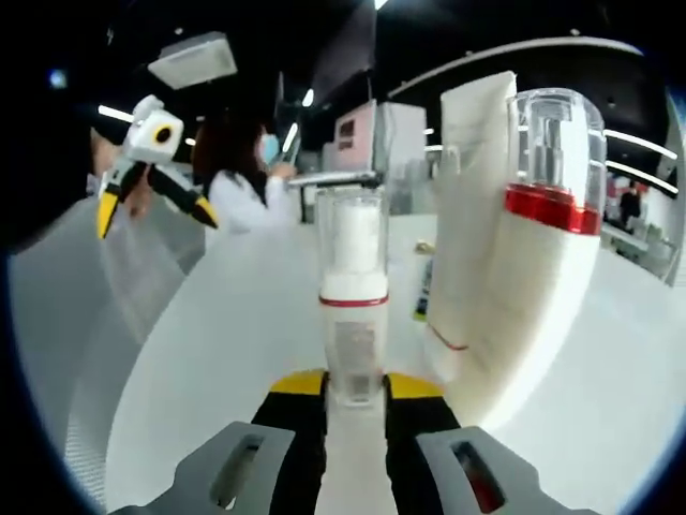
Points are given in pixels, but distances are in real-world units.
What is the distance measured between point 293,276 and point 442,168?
9.34 inches

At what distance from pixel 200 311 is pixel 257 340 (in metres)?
0.100

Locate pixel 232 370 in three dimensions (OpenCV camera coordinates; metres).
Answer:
(-0.097, 0.079, 0.144)

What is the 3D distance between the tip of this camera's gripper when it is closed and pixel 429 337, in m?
0.047

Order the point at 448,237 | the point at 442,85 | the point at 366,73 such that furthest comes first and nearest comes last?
the point at 442,85 > the point at 366,73 > the point at 448,237

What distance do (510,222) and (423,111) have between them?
534.1cm

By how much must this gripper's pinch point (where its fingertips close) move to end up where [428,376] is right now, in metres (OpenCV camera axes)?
(0.039, 0.021, 0.016)

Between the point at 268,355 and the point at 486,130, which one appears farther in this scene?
the point at 268,355

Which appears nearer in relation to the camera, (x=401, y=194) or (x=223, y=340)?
(x=223, y=340)

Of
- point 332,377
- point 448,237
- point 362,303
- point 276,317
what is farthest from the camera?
point 276,317

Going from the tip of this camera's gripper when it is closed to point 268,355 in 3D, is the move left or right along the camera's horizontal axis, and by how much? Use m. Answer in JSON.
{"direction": "left", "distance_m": 0.082}

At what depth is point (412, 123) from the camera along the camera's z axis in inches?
153.14

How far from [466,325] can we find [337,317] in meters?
0.079

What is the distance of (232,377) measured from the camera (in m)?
0.138

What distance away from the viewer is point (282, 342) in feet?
0.587

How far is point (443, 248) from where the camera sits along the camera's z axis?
0.127 metres

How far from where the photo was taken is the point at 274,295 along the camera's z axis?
25.2cm

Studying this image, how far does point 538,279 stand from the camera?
0.198ft

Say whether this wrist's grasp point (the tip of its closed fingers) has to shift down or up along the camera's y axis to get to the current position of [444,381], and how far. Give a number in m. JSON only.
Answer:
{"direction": "down", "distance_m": 0.023}

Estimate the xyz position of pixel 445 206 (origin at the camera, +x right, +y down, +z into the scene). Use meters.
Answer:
(0.050, -0.035, 0.120)

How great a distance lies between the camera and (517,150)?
69 mm

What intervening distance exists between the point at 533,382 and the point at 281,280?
287mm

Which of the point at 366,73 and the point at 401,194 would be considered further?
the point at 401,194

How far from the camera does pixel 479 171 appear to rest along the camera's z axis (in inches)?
3.56

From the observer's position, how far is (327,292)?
0.080m

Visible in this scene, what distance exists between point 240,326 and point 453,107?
0.807 ft

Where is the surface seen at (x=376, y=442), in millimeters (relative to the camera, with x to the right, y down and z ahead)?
(11, 96, 99)
